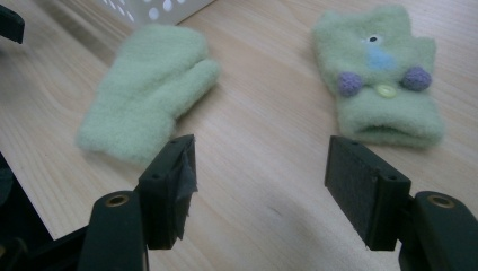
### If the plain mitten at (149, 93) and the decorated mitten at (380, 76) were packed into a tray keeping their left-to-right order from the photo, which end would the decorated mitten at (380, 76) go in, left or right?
right

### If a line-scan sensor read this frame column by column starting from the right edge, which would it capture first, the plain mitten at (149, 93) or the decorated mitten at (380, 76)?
the decorated mitten

